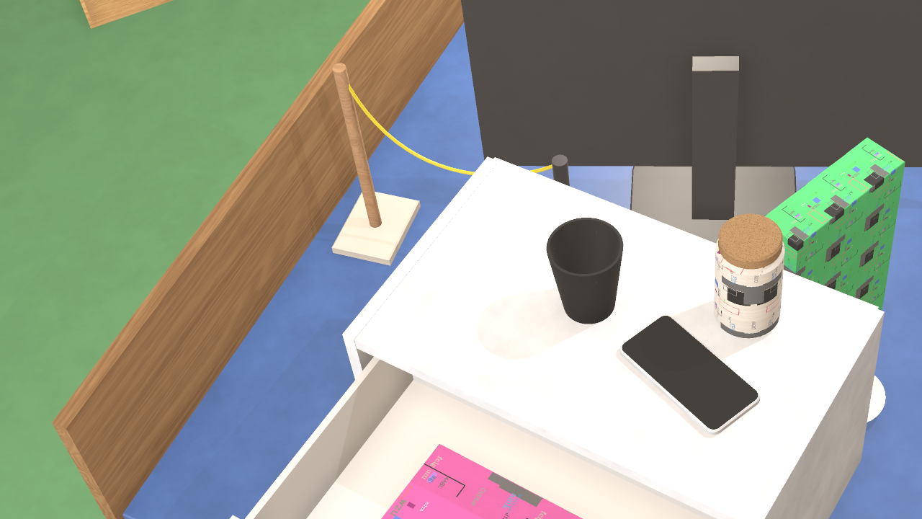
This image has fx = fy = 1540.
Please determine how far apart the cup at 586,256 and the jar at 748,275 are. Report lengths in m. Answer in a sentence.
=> From the cup at 586,256 to the jar at 748,275 it is 0.19 m.
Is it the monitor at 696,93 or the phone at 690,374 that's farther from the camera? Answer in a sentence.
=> Comparing the phone at 690,374 and the monitor at 696,93, the more distant object is the monitor.
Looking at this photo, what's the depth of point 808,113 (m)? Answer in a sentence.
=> The depth of point 808,113 is 1.91 m.
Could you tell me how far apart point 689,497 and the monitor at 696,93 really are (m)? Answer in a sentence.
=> Measured in 3D, the distance from point 689,497 to the monitor at 696,93 is 0.59 m.
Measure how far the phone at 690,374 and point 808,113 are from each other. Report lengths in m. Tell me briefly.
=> Straight-line distance, the phone at 690,374 to point 808,113: 0.51 m.
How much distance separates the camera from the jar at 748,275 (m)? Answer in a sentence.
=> The range from the camera to the jar at 748,275 is 1.50 m.
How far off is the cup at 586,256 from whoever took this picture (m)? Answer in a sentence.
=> From where the picture was taken, the cup at 586,256 is about 1.62 m away.
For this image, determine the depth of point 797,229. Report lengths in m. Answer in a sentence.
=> From where the picture was taken, point 797,229 is about 1.64 m away.
